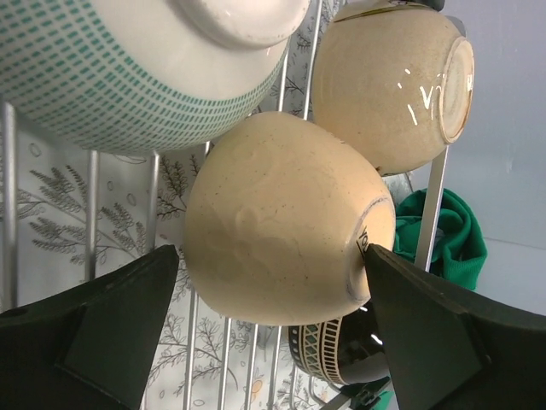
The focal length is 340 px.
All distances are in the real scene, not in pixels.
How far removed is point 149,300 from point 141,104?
66 mm

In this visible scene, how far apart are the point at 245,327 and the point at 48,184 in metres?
0.17

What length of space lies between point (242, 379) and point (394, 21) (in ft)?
0.88

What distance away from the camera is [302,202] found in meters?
0.13

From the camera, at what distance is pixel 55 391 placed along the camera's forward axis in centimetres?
6.9

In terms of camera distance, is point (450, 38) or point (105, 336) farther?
point (450, 38)

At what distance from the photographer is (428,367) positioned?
0.09m

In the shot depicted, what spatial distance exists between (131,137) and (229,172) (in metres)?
0.04

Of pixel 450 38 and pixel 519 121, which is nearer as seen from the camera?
pixel 450 38

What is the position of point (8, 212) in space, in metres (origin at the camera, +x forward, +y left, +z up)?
(0.100, 0.080, -0.001)

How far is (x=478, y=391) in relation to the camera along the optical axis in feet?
0.22

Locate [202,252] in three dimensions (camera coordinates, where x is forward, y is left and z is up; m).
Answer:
(0.138, 0.029, -0.018)

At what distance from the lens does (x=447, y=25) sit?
18.4cm

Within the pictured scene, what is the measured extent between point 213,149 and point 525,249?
21.65 inches

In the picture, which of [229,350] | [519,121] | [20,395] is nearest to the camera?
[20,395]

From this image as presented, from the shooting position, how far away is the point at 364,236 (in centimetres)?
13.8

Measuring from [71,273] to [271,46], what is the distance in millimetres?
137

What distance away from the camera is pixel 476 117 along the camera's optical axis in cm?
35.8

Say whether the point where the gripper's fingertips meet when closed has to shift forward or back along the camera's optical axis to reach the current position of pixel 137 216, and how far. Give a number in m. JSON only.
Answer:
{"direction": "forward", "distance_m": 0.027}

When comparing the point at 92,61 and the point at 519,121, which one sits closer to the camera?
the point at 92,61

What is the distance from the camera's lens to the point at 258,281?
13.2cm

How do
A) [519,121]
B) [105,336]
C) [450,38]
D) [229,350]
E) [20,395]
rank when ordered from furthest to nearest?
1. [519,121]
2. [229,350]
3. [450,38]
4. [105,336]
5. [20,395]

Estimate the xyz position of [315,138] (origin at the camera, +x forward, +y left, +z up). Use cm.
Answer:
(14.7, -1.8, 3.1)

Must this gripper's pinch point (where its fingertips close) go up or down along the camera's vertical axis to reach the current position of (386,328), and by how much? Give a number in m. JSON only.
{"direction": "down", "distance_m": 0.024}

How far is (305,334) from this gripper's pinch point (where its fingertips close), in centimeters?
8.8

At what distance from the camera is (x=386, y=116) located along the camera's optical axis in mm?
186

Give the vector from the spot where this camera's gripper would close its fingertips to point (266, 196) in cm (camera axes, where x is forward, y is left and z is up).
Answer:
(-1.9, 0.1, 2.4)
